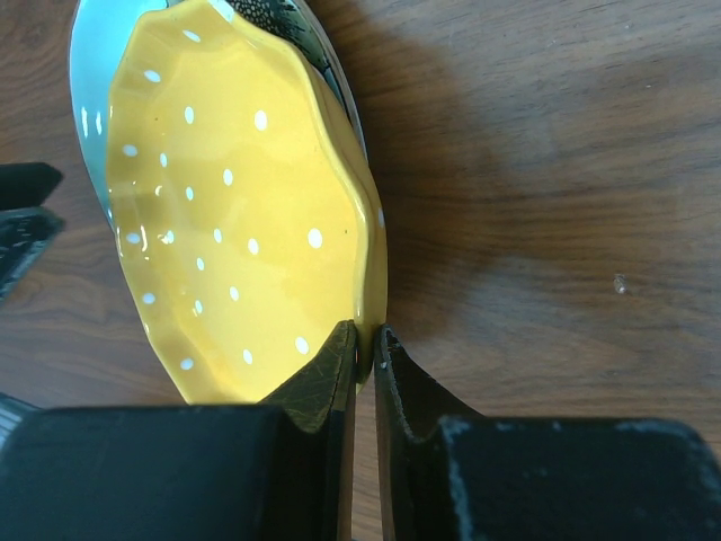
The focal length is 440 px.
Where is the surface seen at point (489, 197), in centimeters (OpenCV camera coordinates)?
(4.7, -3.1, 17.3)

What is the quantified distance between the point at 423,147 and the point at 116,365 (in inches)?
14.30

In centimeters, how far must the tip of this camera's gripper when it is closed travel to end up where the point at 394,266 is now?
6.4

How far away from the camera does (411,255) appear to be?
0.659 feet

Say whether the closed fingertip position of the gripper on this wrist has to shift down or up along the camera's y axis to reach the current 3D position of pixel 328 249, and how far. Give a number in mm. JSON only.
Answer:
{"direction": "up", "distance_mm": 29}

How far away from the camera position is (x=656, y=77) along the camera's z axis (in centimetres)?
13.4

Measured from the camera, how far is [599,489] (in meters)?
0.030

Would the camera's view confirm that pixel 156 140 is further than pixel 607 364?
Yes

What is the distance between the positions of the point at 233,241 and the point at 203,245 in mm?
26

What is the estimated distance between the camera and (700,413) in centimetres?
16.4

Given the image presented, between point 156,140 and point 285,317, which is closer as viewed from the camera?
point 285,317

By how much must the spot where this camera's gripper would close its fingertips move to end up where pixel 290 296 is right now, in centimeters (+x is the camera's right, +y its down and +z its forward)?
(-3.4, -0.9, 4.8)

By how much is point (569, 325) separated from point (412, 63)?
11.9cm

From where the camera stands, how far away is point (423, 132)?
17.7cm

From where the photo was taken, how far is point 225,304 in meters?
0.231

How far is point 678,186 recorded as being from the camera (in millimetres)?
141

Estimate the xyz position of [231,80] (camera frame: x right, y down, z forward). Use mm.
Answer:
(-56, -80, 178)

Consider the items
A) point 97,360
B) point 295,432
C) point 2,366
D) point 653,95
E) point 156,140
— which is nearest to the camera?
point 295,432

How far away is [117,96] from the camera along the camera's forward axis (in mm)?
211

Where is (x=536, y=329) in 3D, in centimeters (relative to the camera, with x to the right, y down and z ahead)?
(7.0, 2.2, 18.4)

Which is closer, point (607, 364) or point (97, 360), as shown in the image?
point (607, 364)

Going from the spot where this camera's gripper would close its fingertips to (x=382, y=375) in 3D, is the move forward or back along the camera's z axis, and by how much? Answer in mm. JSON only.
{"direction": "back", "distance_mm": 51}

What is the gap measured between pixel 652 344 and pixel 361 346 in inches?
4.41

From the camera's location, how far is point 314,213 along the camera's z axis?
17.2 cm

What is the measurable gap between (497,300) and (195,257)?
0.508 feet

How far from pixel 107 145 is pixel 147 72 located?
5.3cm

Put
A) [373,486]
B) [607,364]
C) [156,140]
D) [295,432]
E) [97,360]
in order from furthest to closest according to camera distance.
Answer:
[97,360] > [373,486] > [156,140] > [607,364] > [295,432]
